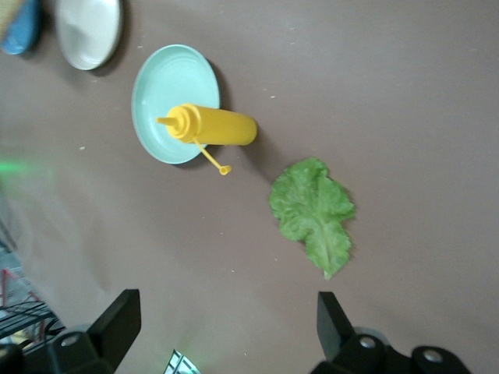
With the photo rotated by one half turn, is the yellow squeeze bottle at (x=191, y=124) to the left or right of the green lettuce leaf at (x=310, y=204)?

right

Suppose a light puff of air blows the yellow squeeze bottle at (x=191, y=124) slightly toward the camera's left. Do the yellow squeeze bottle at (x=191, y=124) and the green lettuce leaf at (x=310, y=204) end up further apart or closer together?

further apart

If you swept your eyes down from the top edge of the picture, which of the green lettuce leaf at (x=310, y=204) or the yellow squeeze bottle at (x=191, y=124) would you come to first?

the yellow squeeze bottle

